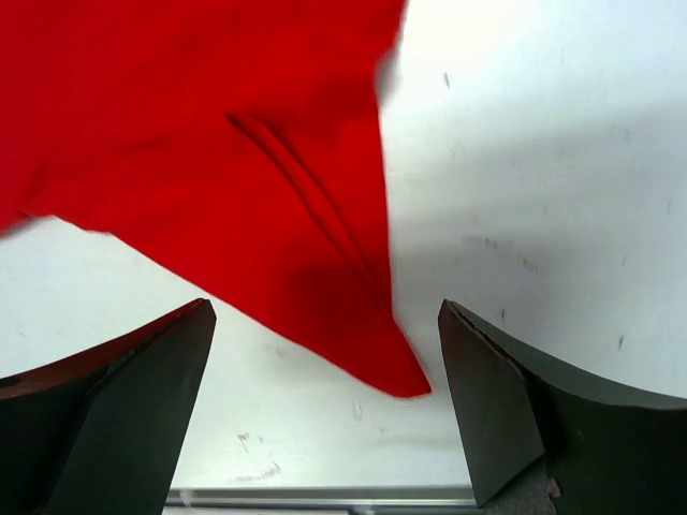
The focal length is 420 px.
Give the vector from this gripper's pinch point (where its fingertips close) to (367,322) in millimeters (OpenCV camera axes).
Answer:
(18, 12, 54)

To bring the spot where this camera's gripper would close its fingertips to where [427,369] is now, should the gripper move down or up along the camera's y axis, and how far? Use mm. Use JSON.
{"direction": "down", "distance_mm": 36}

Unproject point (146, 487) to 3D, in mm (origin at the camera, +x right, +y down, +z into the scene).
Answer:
(-47, 54, 100)

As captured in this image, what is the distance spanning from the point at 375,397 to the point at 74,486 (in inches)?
6.54

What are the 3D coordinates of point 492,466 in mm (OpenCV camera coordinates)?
(35, 48, 100)

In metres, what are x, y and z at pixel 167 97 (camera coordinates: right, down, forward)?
(-0.077, -0.073, 0.184)

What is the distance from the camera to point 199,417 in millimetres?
260

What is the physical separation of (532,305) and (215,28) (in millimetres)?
178

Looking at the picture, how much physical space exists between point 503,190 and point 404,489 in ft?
0.597

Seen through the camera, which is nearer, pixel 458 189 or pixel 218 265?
pixel 458 189

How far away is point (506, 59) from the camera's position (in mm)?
152

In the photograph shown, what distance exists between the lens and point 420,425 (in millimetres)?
224

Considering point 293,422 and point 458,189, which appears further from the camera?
point 293,422

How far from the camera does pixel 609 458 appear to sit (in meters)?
0.057

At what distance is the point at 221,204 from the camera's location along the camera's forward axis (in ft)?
0.652

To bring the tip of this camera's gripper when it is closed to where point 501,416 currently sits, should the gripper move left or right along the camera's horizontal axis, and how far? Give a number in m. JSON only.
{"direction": "right", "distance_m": 0.042}

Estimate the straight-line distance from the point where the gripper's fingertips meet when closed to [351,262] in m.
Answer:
0.048

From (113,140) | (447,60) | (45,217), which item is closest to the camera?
(447,60)

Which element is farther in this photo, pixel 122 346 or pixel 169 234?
pixel 169 234

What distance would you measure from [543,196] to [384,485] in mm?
186

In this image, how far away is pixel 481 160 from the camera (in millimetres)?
167

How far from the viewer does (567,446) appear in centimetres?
6.7

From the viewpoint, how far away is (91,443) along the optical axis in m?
0.078

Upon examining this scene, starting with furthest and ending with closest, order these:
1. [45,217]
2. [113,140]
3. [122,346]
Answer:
[45,217]
[113,140]
[122,346]

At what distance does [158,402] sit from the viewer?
10.5 centimetres

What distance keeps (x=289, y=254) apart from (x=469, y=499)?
0.174m

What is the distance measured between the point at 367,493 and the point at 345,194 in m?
0.183
